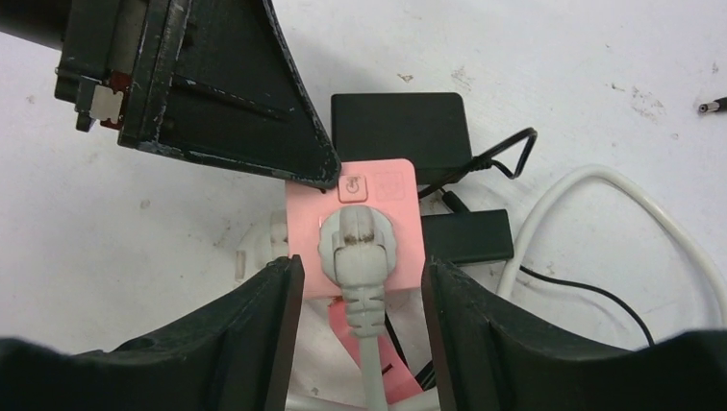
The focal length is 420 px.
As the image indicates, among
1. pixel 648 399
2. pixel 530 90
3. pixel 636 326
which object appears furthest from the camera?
pixel 530 90

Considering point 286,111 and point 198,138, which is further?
point 286,111

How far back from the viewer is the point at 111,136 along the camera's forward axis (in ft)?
0.990

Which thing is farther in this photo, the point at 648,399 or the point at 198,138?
the point at 198,138

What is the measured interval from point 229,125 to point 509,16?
245 mm

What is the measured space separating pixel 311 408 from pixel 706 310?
0.738ft

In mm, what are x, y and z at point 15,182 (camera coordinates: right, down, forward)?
(-247, -16, 297)

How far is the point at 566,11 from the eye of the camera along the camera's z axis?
30.1cm

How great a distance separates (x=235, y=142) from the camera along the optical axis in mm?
151

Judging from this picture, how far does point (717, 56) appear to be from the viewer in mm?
279

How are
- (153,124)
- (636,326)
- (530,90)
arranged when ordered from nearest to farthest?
(153,124), (636,326), (530,90)

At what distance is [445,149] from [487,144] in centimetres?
7.1

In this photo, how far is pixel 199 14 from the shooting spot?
5.23 inches

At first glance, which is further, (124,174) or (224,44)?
(124,174)

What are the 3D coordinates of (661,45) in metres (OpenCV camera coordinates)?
(0.206, -0.111, 0.285)

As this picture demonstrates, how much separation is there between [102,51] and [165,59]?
0.052 ft

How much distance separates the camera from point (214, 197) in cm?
27.9

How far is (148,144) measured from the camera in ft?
0.420

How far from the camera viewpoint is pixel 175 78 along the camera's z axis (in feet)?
0.425

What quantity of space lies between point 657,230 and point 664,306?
4.5 centimetres

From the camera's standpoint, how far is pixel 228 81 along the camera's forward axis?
14.4 cm

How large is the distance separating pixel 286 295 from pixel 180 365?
0.070 meters

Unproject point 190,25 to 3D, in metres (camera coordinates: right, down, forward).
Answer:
(-0.054, -0.056, 0.131)
